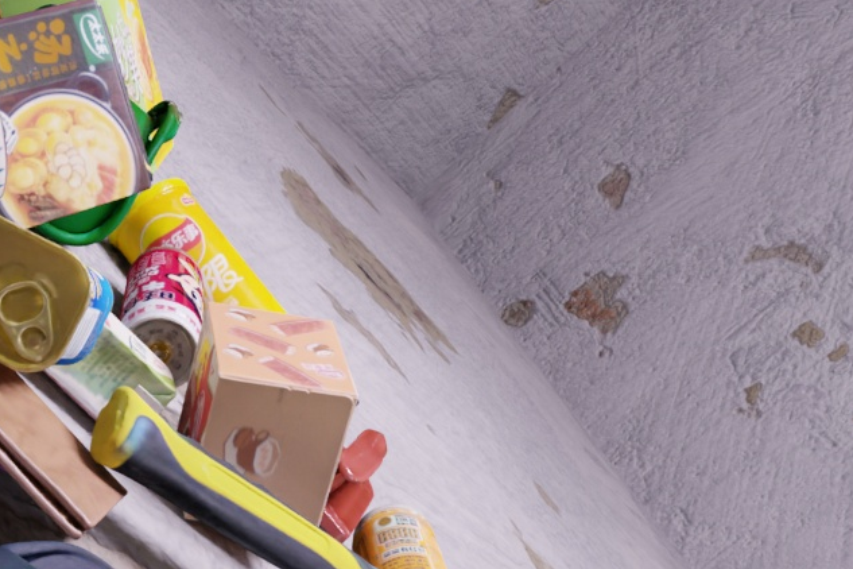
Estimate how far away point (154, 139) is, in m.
0.757
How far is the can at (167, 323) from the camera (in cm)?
79.9
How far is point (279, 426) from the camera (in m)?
0.659
